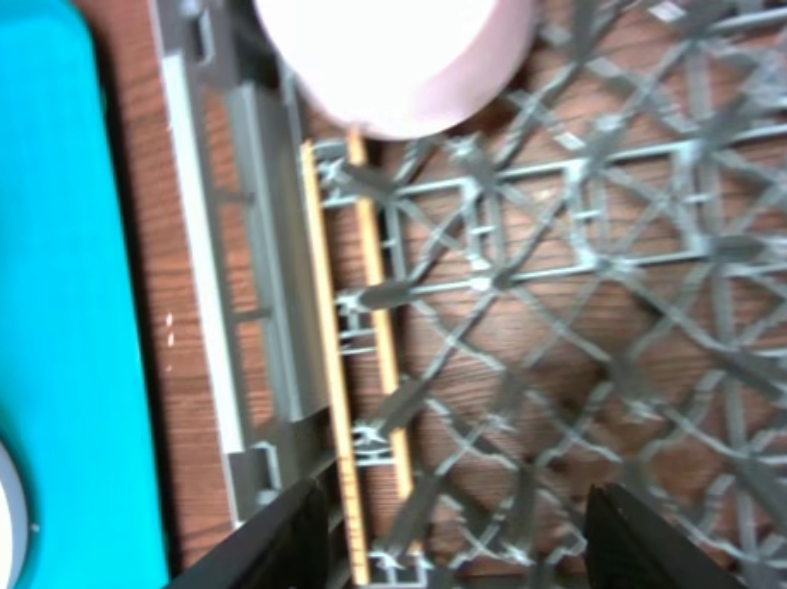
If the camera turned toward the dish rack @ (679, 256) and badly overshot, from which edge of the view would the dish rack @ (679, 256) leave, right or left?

Left.

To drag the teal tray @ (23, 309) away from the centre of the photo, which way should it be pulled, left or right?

Left.

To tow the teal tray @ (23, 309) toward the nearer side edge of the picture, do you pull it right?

No.

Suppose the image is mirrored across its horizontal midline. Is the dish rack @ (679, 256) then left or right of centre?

Right.

